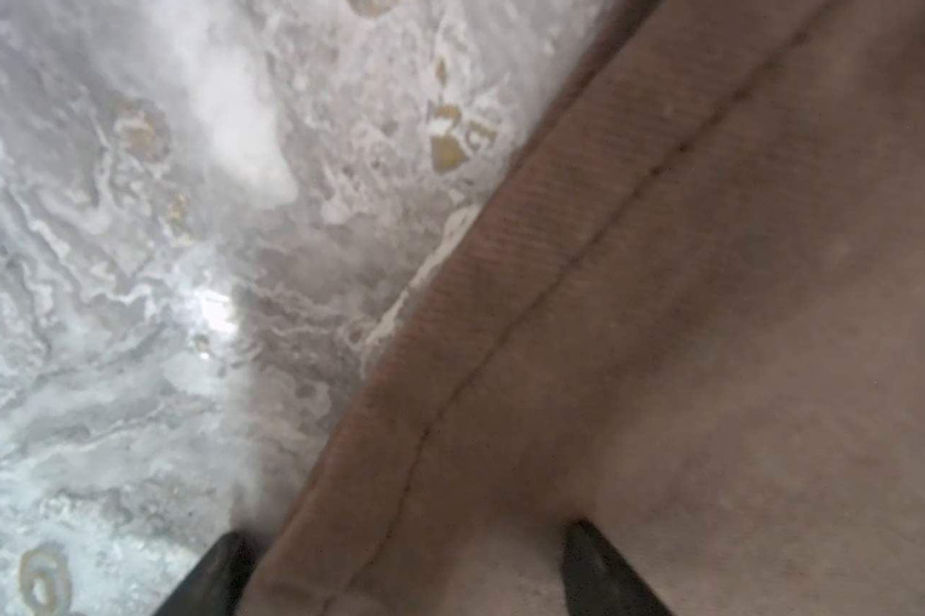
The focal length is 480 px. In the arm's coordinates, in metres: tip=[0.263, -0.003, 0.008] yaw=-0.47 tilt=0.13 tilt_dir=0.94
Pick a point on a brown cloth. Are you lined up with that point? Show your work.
Brown cloth: at (751, 342)
Where the gripper would land: (401, 559)
Gap right in the image ≈ 0.060 m
Gap up in the image ≈ 0.044 m
Image right, in the arm's axes = (cos(yaw), sin(yaw)) = (cos(-0.47), sin(-0.47)) = (0.892, -0.453)
Image up, in the arm's axes = (-sin(yaw), cos(yaw)) = (0.453, 0.892)
Move = gap right * image right + gap up * image up = 0.060 * (0.892, -0.453) + 0.044 * (0.453, 0.892) = (0.073, 0.012) m
Goal = tip + move = (0.263, -0.003) + (0.073, 0.012) = (0.336, 0.009) m
Length of the move = sqrt(0.073^2 + 0.012^2) = 0.074 m
Lined up (within 0.02 m)? 0.074 >= 0.02, so no
